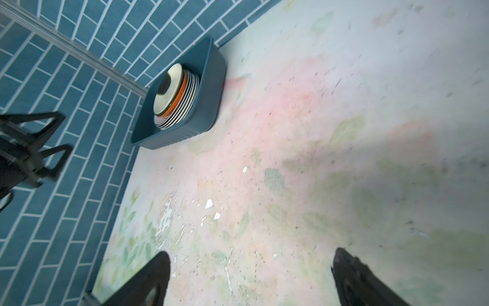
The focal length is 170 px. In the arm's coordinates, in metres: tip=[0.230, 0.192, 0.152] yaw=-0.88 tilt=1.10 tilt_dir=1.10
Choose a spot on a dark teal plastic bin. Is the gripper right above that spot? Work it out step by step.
Dark teal plastic bin: pixel (213, 72)
Going straight down, the gripper lands at: (325, 258)
Offset right in the picture ≈ -0.161 m
Offset up in the picture ≈ 0.361 m
Picture right, in the arm's axes = (cos(yaw), sin(yaw)) = (cos(-0.88), sin(-0.88)) = (0.637, -0.771)
Picture up, in the arm's axes = (-sin(yaw), cos(yaw)) = (0.771, 0.637)
Move = offset right × picture right + offset up × picture up = -0.161 × (0.637, -0.771) + 0.361 × (0.771, 0.637) = (0.176, 0.354) m
Goal = tip + move = (0.230, 0.192) + (0.176, 0.354) = (0.406, 0.546) m
Length of the move = √(0.176² + 0.354²) = 0.395 m
Lined up (within 0.02 m)? 0.395 ≥ 0.02, so no
